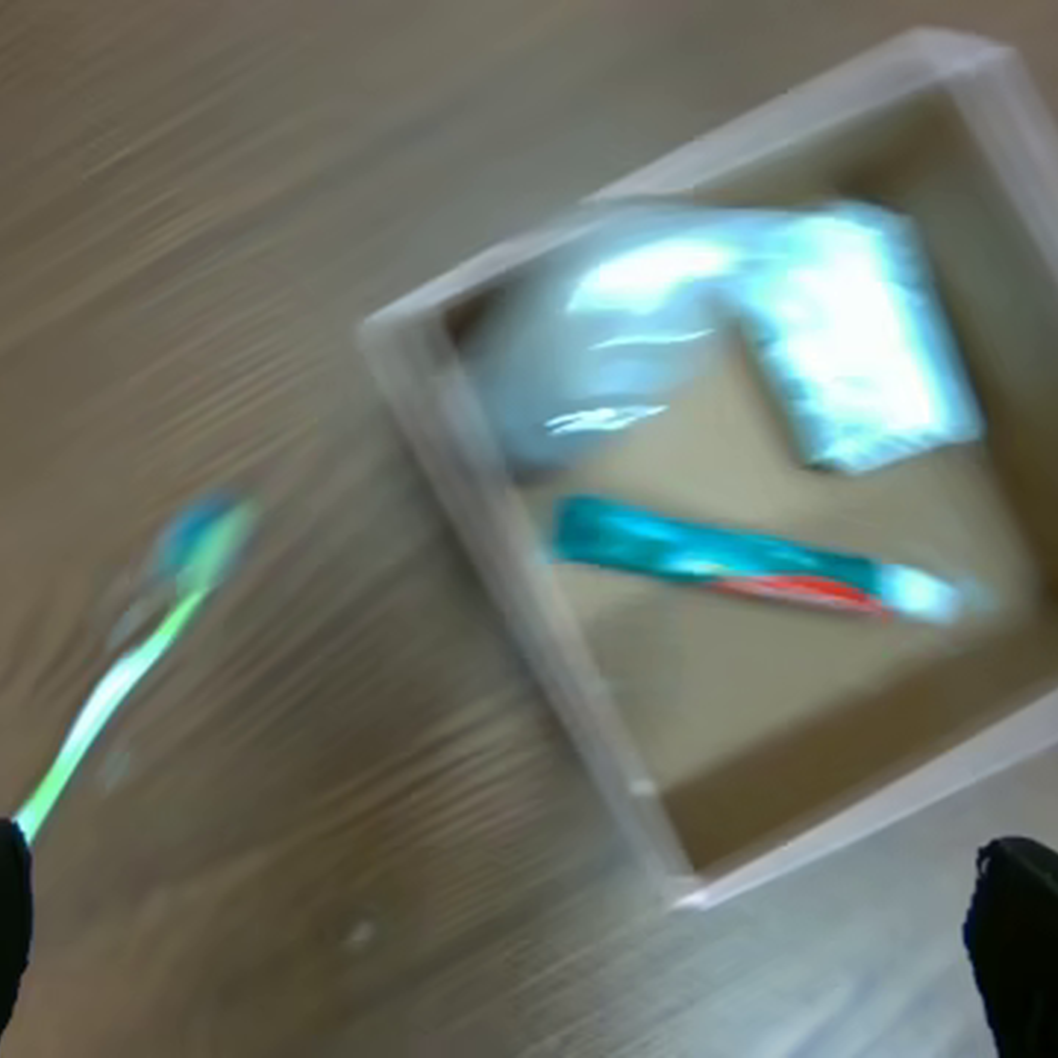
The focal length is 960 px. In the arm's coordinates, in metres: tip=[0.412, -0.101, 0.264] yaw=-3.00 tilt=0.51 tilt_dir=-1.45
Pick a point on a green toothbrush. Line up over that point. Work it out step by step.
Green toothbrush: at (216, 527)
Spot straight below the gripper: (496, 657)
Gap right in the picture ≈ -0.108 m
Gap up in the picture ≈ 0.049 m
Picture right, in the arm's axes = (cos(yaw), sin(yaw)) = (cos(-3.00), sin(-3.00)) = (-0.990, -0.141)
Picture up, in the arm's axes = (-sin(yaw), cos(yaw)) = (0.141, -0.990)
Move = gap right · picture right + gap up · picture up = -0.108 · (-0.990, -0.141) + 0.049 · (0.141, -0.990) = (0.114, -0.033) m
Goal = tip + move = (0.412, -0.101) + (0.114, -0.033) = (0.526, -0.134) m
Length of the move = √(0.114² + (-0.033)²) = 0.119 m
Already lined up (within 0.02 m)? 0.119 ≥ 0.02, so no
